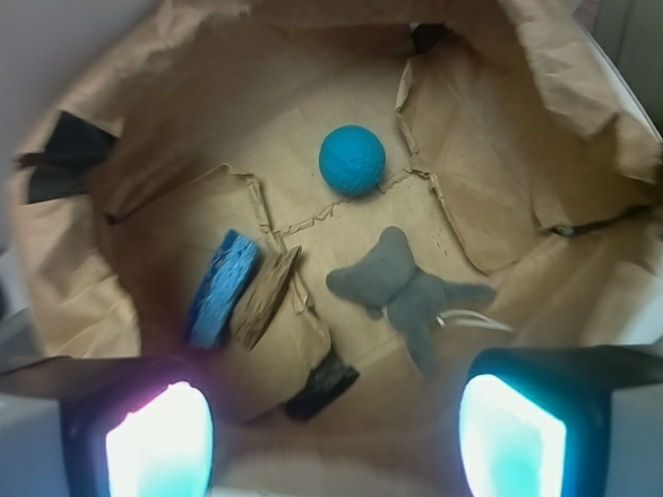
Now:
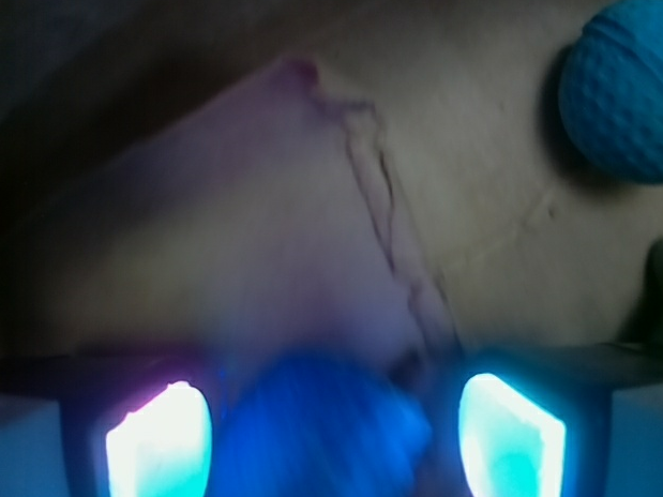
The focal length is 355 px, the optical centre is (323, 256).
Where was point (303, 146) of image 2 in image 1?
[233, 185]
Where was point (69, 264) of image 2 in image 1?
[154, 218]
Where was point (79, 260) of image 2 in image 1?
[157, 217]
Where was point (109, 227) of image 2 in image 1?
[168, 208]
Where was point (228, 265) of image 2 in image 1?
[204, 223]
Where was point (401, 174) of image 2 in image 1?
[268, 197]
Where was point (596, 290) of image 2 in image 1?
[351, 248]
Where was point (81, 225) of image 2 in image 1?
[159, 206]
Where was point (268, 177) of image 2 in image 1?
[220, 195]
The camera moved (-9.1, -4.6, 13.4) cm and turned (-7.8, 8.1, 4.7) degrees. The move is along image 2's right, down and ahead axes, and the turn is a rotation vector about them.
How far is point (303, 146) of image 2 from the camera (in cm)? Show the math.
In image 1: (233, 185)
Lens distortion: small
Without the rotation = (233, 185) rotated by (7.8, -8.1, -4.7) degrees = (164, 139)
Shift in x = 164 - 303 = -139 px
Pixels from centre = 164 - 323 = -159 px
Depth = (focal length × move right - pixels from centre × move ahead) / shift = (355 × (-9.1) - (-159) × 13.4) / (-139) = (-3230.5 - (-2130.6)) / (-139) = -1099.9 / (-139) = 7.9 cm
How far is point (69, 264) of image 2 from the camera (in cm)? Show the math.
In image 1: (154, 218)
Lens distortion: too large to triangulate
Estimated depth ≈ 7.2 cm
